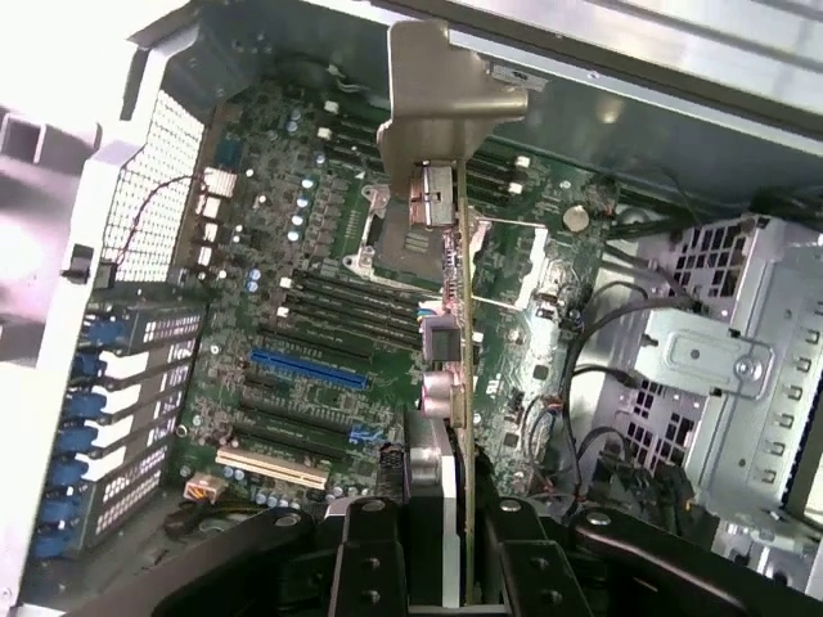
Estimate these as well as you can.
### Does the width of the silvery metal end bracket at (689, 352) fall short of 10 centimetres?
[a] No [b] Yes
b

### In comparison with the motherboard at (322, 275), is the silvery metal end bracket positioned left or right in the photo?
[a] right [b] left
a

